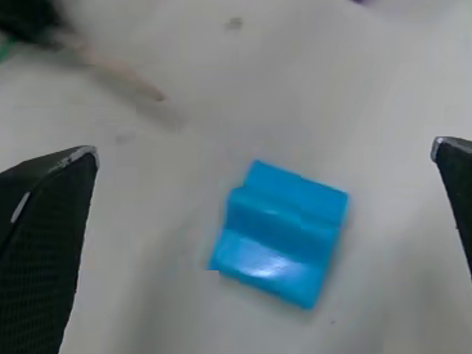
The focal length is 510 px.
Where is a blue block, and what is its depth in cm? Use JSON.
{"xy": [277, 241], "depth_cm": 13.1}
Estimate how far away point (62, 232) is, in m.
0.083
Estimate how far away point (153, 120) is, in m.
0.176
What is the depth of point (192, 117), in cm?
17.4
